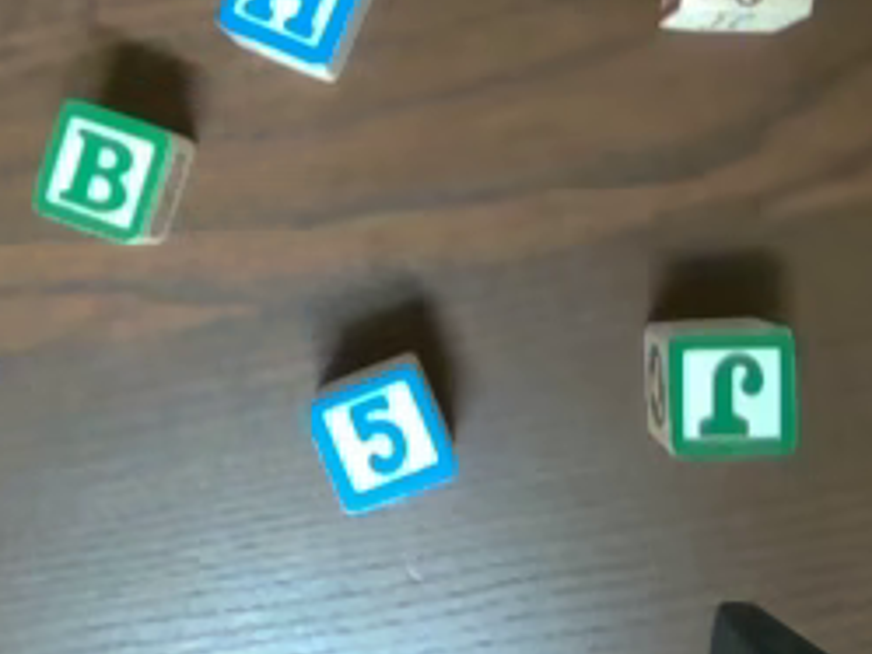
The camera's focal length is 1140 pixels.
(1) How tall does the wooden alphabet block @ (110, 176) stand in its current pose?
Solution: 3.1 cm
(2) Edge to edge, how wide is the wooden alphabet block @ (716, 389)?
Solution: 3.4 cm
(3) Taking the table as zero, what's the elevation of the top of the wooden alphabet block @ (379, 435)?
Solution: 3.1 cm
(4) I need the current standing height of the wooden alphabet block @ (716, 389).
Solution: 3.1 cm
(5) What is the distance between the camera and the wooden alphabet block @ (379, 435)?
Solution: 28.5 cm
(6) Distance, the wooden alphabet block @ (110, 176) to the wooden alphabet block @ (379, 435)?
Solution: 9.4 cm
